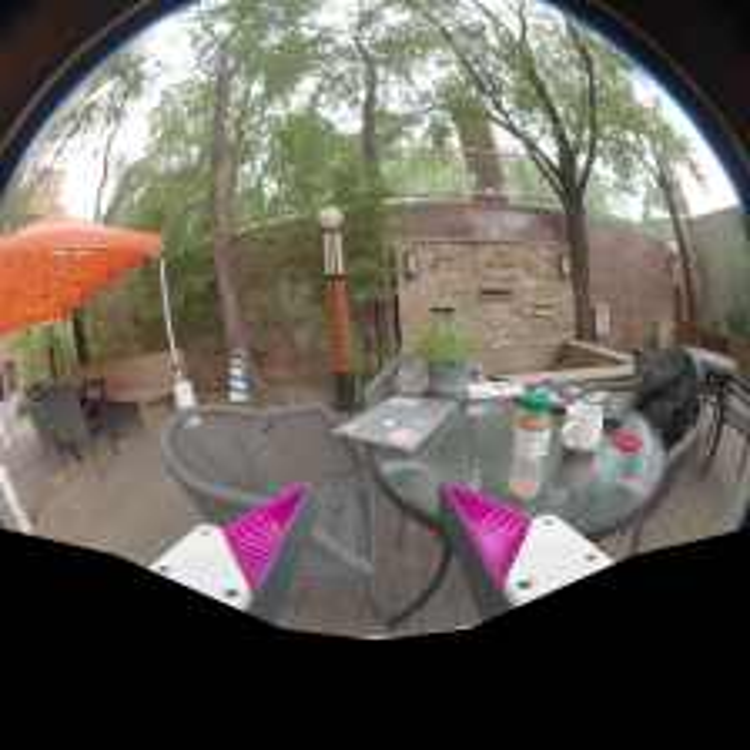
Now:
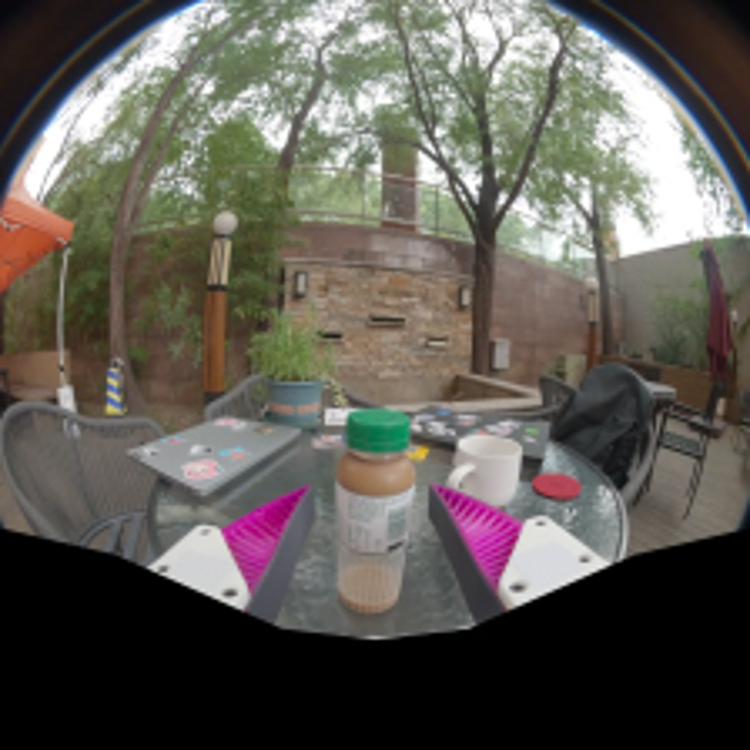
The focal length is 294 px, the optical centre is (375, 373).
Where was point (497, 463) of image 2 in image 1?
[589, 422]
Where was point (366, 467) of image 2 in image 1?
[532, 418]
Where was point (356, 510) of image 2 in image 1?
[526, 440]
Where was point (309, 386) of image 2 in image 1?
[461, 369]
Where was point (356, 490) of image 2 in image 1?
[529, 429]
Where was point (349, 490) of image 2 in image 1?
[526, 429]
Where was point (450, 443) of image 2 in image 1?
[561, 409]
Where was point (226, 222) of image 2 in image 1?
[331, 216]
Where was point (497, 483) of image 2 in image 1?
[588, 435]
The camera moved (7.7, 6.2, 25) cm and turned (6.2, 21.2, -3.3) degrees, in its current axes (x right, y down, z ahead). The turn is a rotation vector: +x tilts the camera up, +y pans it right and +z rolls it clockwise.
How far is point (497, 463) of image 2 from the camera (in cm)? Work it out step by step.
In image 1: (589, 422)
Lens distortion: too large to triangulate
Depth by eye ≈ 31.7 cm
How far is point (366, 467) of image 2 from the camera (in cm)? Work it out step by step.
In image 1: (532, 418)
Lens distortion: too large to triangulate
Depth by eye ≈ 17.3 cm
